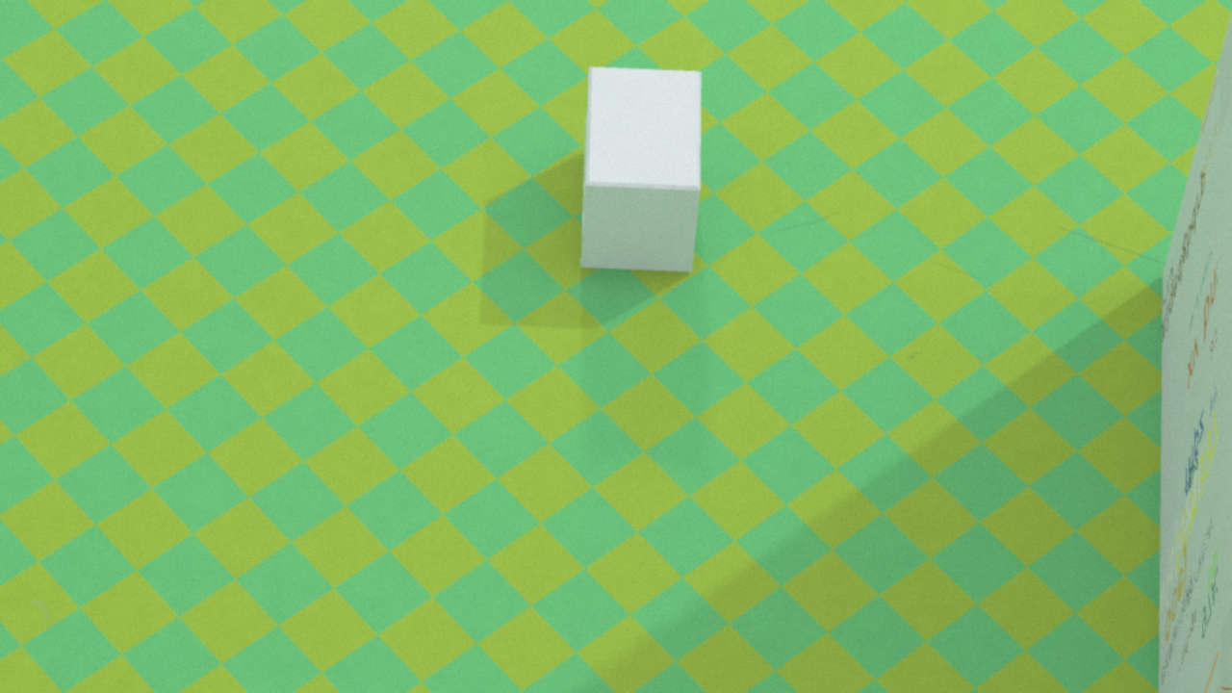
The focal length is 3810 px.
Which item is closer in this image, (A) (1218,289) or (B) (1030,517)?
(A) (1218,289)

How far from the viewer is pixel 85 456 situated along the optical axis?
1.078 meters

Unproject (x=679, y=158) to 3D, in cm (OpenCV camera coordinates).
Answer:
(1.8, -5.4, 109.9)

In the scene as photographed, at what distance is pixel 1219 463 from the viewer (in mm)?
973

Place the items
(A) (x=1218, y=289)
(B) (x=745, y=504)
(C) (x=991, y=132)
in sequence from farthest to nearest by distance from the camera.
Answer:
(C) (x=991, y=132), (B) (x=745, y=504), (A) (x=1218, y=289)

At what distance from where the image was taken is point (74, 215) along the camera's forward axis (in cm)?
112.8

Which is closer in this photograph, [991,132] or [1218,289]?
[1218,289]

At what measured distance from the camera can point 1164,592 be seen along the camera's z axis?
1.056 meters

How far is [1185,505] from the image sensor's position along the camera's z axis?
1.030 m

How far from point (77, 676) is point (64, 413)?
0.287ft

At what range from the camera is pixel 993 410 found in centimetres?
110.1

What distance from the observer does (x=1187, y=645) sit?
0.999 m

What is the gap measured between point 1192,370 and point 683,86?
175 mm

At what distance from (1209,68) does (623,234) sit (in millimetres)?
202

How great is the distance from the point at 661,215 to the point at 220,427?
14.1 cm

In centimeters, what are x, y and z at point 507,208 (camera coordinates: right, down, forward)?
(-3.2, -4.1, 113.7)

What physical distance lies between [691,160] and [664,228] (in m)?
0.023

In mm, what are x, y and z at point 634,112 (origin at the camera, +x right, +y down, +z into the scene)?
(5, -68, 1108)

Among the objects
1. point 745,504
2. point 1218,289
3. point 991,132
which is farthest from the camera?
point 991,132

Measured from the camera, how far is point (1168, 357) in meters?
1.097

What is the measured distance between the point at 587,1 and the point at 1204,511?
0.294 m

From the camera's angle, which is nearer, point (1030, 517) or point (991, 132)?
point (1030, 517)

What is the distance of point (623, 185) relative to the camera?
1093 mm
